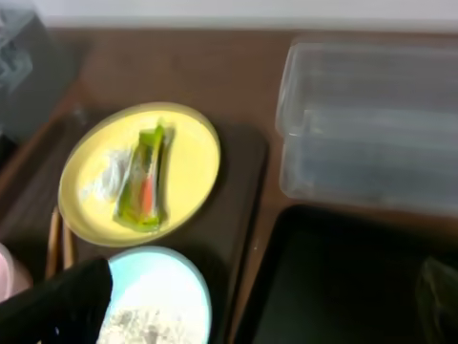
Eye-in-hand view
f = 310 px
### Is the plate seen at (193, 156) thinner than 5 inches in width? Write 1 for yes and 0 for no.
0

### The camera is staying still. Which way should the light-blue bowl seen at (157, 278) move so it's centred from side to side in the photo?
Right.

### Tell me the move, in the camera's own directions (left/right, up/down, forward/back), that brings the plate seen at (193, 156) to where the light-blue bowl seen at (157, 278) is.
Left 0.4 inches, down 4.5 inches and back 4.1 inches.

